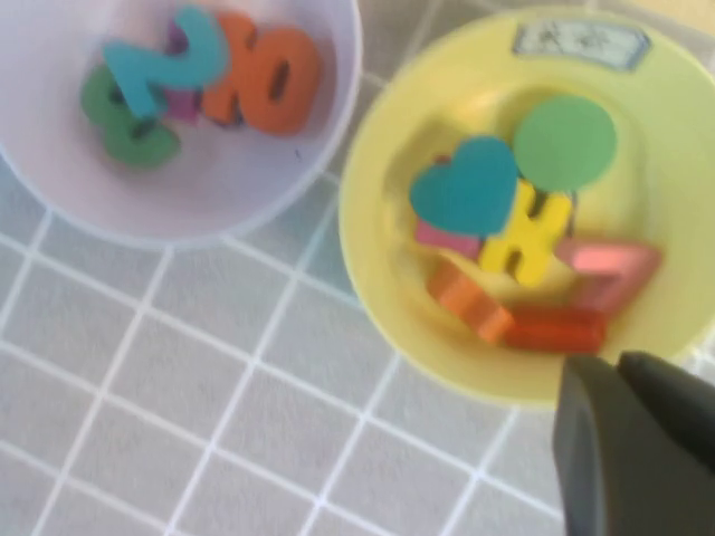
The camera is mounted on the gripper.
<question>What's the 3D distance the red bar at pixel x=555, y=328 to pixel x=193, y=350, in cm?</question>
<answer>Just about 13.5 cm.</answer>
<question>What distance is there between pixel x=150, y=99 and pixel x=235, y=275, in cm?</question>
<answer>7.0 cm or so.</answer>
<question>Let me know the depth of the red bar at pixel x=555, y=328. (Unit: cm)</question>
<answer>It's 22.6 cm away.</answer>
<question>Say the depth of pixel x=137, y=504. (Unit: cm)</question>
<answer>The camera is 27.3 cm from pixel x=137, y=504.</answer>
